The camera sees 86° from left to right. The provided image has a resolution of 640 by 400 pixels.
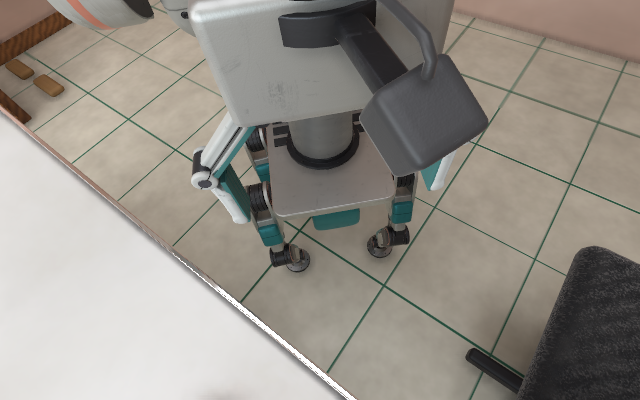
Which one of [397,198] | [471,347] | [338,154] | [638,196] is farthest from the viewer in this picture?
[638,196]

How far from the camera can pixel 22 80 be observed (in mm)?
2133

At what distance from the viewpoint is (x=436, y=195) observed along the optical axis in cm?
143.6

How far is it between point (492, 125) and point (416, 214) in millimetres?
616

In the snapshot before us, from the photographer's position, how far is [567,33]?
1811 mm

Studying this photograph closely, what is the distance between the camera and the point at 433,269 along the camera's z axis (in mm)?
1274

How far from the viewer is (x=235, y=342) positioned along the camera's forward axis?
1.659 ft

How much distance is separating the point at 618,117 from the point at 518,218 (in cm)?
76.2

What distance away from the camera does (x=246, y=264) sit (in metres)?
1.354

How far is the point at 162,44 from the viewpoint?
2195 millimetres

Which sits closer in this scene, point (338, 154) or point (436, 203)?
point (338, 154)

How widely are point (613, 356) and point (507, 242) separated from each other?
2.368 feet

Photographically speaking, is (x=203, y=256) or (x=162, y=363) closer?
(x=162, y=363)

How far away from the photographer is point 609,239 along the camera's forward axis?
1.271m

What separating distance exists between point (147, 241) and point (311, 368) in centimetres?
36.2

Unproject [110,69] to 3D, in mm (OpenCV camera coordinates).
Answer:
(-1293, -805, 2108)

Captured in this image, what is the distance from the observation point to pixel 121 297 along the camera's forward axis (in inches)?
21.99

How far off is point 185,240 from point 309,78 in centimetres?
142.5

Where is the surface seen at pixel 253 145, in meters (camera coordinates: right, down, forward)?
(-0.204, -0.167, 1.047)

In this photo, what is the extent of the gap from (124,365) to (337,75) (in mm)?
551

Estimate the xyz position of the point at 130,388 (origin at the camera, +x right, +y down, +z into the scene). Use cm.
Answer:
(-27.0, 26.8, 48.6)

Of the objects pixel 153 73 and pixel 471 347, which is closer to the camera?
pixel 471 347

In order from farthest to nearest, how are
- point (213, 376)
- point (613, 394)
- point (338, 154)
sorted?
1. point (338, 154)
2. point (613, 394)
3. point (213, 376)
